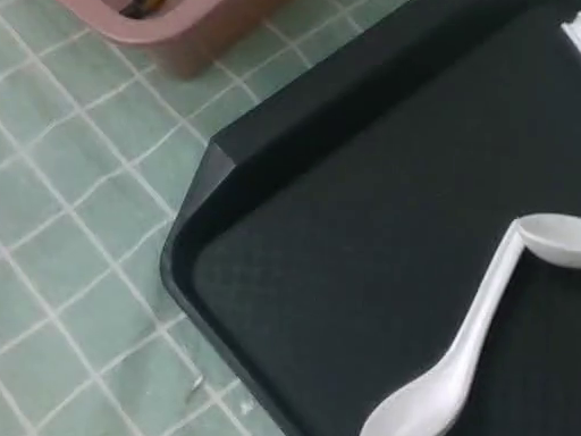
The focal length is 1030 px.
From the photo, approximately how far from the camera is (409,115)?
57.8 cm

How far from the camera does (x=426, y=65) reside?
584mm

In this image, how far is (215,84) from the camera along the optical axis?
0.605 metres

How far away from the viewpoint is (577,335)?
0.509 metres

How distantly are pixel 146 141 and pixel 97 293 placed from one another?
0.093 meters

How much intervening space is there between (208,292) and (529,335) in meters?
0.167

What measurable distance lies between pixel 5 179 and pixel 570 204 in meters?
0.311

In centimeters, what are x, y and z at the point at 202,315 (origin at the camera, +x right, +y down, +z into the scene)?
(-4.5, 5.0, 53.4)

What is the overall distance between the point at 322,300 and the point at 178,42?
0.505 ft

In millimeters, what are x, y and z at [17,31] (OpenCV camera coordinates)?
(-162, -112, 637)

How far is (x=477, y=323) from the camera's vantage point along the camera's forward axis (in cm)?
51.4

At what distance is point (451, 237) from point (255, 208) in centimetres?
10.7

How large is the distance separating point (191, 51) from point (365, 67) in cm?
9.6

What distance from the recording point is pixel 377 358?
20.34 inches

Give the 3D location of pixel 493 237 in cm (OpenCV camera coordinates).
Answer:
(10.8, 1.1, 54.0)

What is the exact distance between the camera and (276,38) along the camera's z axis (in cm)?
61.6

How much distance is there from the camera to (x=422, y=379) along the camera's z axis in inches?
19.96

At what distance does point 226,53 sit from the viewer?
614 millimetres
